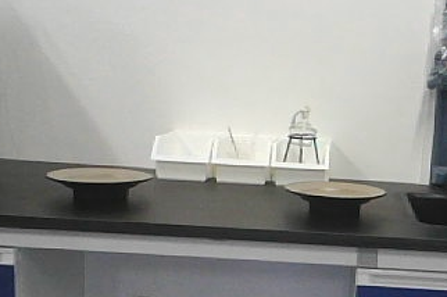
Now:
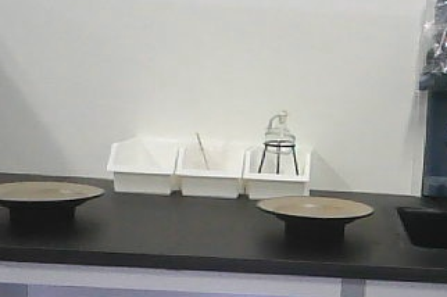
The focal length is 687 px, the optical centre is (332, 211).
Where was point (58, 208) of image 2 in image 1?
[114, 189]
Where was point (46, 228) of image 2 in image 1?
[106, 205]
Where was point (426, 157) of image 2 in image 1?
[434, 149]
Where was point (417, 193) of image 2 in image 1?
[425, 182]
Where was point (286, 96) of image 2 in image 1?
[308, 94]
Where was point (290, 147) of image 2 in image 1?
[312, 140]
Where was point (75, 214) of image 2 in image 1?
[128, 194]
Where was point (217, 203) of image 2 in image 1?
[248, 187]
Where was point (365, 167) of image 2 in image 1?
[379, 158]
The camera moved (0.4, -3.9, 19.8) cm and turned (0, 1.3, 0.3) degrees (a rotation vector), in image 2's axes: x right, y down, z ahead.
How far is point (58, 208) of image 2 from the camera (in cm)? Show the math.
Same point in image 1: (114, 189)
Lens distortion: small
Without the rotation = (114, 189) rotated by (0, -1.3, -0.3) degrees = (97, 190)
Parallax in x = 97 - 58 = 39 px
Pixels from centre = 97 - 332 = -235 px
Depth = (focal length * move right - pixels from centre * move ahead) / parallax = (687 * 0.4 - (-235) * 19.8) / 39 = (274.8 - (-4653)) / 39 = 4927.8 / 39 = 126.4 cm
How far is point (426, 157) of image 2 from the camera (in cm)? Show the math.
Same point in image 1: (434, 149)
Lens distortion: small
Without the rotation = (434, 149) rotated by (0, -1.3, -0.3) degrees = (418, 149)
Parallax in x = 418 - 426 = -8 px, too small to triangulate
Estimated depth ≈ 176.0 cm
